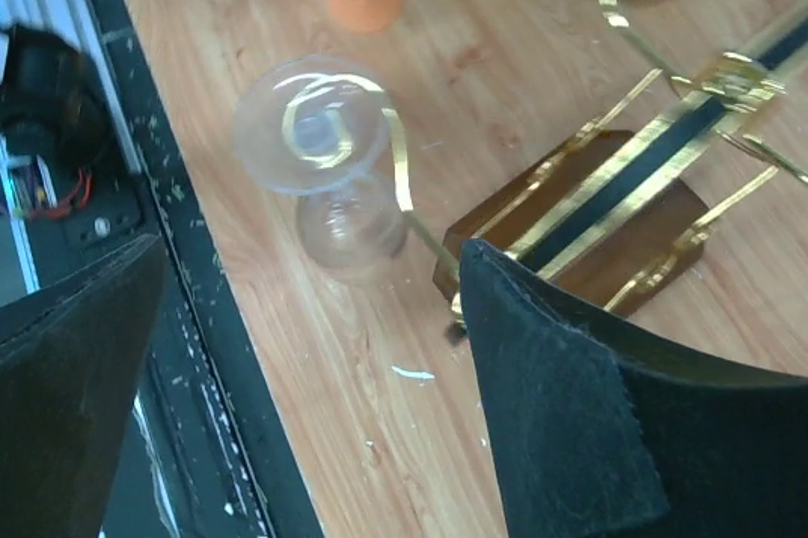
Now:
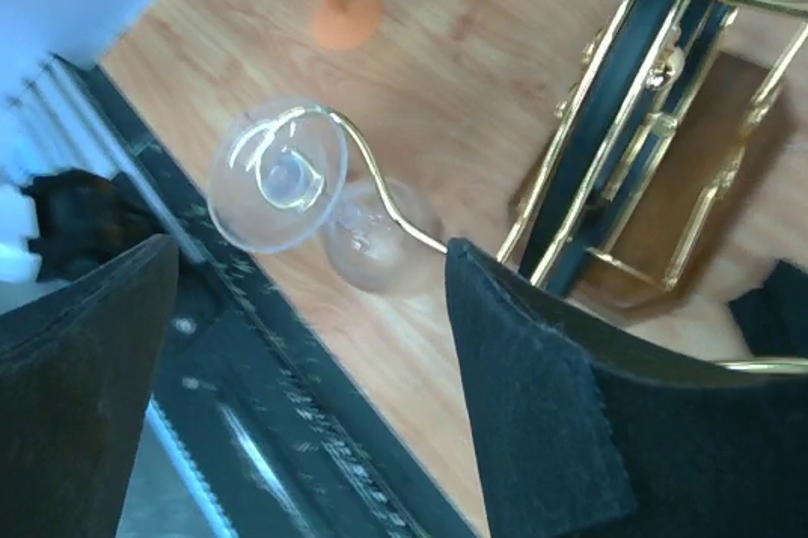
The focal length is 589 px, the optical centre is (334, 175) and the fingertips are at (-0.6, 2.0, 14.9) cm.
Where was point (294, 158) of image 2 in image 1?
[331, 118]
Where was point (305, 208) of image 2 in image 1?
[323, 166]
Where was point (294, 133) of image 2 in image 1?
[342, 95]
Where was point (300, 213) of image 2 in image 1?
[315, 169]
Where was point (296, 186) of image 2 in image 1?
[321, 143]
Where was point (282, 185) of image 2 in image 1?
[309, 136]
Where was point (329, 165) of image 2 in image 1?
[362, 137]
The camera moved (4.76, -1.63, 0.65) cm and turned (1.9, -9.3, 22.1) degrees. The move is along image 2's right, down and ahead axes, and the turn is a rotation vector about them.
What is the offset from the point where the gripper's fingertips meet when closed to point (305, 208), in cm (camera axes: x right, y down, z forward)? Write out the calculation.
Match in image 1: (323, 166)
Lens distortion: small
With the camera's turn undone = (323, 166) rotated by (-1.9, 9.3, -22.1) degrees = (418, 172)
Parallax in x = 418 − 305 = 113 px
Pixels from centre = 418 − 334 = 84 px
Depth = (focal length × move right − pixels from centre × move ahead) ÷ parallax = (589 × 4.76 − 84 × 0.65) ÷ 113 = (2803.64 − 54.6) ÷ 113 = 2749.04 ÷ 113 = 24.3 cm
Right of the camera = (x − centre x) × depth ÷ focal length = (305 − 334) × 24.3 ÷ 589 = -1.2 cm
Down from the camera = (y − centre y) × depth ÷ focal length = (208 − 175) × 24.3 ÷ 589 = 1.4 cm
Offset = (right, down, depth) − fingertips = (-1.2, 1.4, 24.3) − (-0.6, 2.0, 14.9) = (-0.6, -0.6, 9.4) cm
Between the fingers? no
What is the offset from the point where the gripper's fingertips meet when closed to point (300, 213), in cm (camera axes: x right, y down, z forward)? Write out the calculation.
Match in image 1: (315, 169)
Lens distortion: small
With the camera's turn undone = (315, 169) rotated by (-1.9, 9.3, -22.1) degrees = (412, 177)
Parallax in x = 412 − 300 = 112 px
Pixels from centre = 412 − 334 = 78 px
Depth = (focal length × move right − pixels from centre × move ahead) ÷ parallax = (589 × 4.76 − 78 × 0.65) ÷ 112 = (2803.64 − 50.7) ÷ 112 = 2752.94 ÷ 112 = 24.6 cm
Right of the camera = (x − centre x) × depth ÷ focal length = (300 − 334) × 24.6 ÷ 589 = -1.4 cm
Down from the camera = (y − centre y) × depth ÷ focal length = (213 − 175) × 24.6 ÷ 589 = 1.6 cm
Offset = (right, down, depth) − fingertips = (-1.4, 1.6, 24.6) − (-0.6, 2.0, 14.9) = (-0.8, -0.4, 9.7) cm
Between the fingers? no
